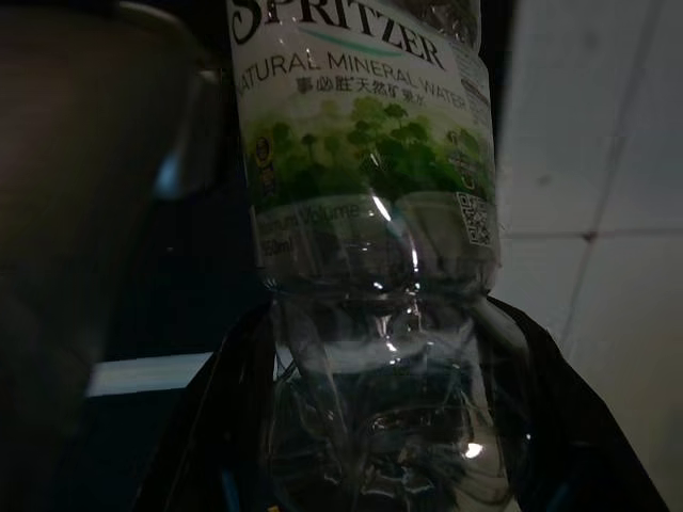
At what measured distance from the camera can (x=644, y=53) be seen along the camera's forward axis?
0.630 metres

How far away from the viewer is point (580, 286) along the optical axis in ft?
2.570

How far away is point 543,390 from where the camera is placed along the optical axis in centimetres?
7.5

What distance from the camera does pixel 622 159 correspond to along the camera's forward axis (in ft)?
2.269

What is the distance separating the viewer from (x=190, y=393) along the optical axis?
0.256 feet

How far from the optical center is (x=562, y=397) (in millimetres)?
73

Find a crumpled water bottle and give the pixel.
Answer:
(368, 213)

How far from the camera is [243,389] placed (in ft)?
0.264
